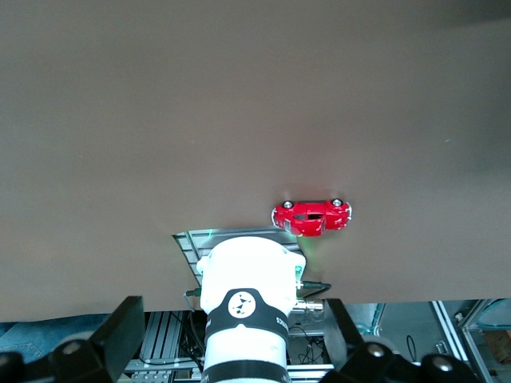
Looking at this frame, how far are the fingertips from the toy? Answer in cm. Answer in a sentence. It's 27.8 centimetres.
